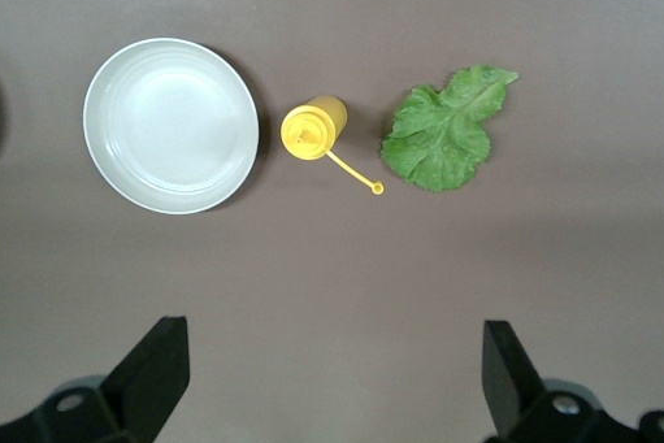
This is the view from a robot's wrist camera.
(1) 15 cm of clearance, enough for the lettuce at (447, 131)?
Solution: yes
